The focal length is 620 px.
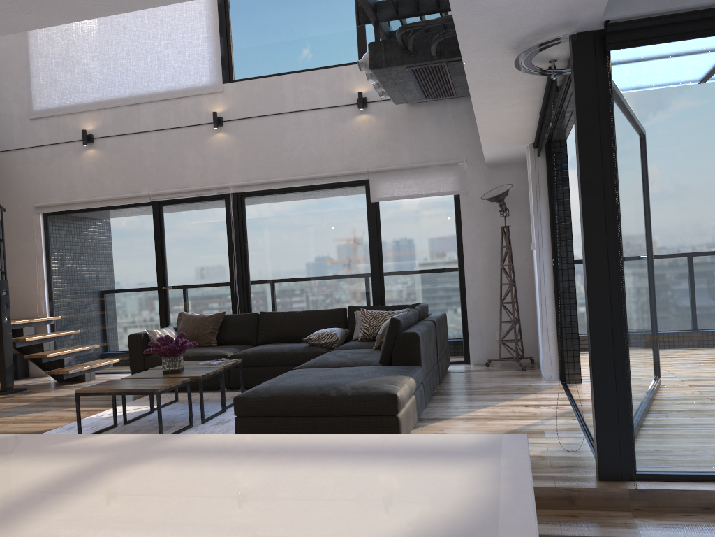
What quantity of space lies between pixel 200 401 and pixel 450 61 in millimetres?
3011

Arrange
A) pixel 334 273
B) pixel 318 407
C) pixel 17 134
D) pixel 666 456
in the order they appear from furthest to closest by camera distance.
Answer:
pixel 17 134, pixel 334 273, pixel 318 407, pixel 666 456

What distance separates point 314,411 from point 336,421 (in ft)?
0.45

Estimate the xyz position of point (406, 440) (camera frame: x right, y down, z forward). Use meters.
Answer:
(0.09, 0.29, 1.13)

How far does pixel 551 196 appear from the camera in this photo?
17.5 feet

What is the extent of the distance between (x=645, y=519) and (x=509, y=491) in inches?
86.0

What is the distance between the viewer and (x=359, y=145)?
6.74 meters

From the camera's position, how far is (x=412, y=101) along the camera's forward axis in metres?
5.29

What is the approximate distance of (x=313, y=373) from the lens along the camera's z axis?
4121 millimetres

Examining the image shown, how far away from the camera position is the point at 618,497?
273cm

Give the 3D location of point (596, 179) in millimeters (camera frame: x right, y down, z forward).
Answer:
(1087, -448, 2815)

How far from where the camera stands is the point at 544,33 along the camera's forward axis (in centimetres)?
281

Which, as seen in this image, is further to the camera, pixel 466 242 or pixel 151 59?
pixel 151 59

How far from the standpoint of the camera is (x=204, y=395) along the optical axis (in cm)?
567

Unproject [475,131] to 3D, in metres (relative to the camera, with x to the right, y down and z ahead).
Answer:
(1.22, -1.53, 6.44)

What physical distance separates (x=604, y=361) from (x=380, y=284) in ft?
13.3

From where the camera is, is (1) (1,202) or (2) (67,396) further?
(1) (1,202)

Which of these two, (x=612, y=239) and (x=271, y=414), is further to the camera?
(x=271, y=414)

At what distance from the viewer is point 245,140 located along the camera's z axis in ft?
23.1

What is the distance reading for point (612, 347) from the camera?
9.23 feet

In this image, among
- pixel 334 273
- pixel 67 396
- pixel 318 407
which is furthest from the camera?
pixel 334 273

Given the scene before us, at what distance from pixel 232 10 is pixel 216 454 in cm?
702

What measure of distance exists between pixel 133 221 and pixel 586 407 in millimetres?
5569
